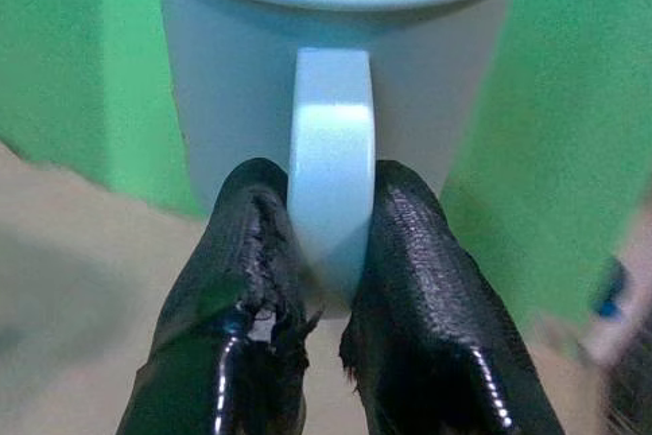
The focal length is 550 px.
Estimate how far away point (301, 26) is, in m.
0.087
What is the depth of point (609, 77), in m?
0.243
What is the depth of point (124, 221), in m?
0.393
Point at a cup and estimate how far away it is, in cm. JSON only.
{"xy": [344, 15], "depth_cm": 8.4}
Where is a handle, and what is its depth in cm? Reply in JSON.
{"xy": [332, 169], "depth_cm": 7.5}
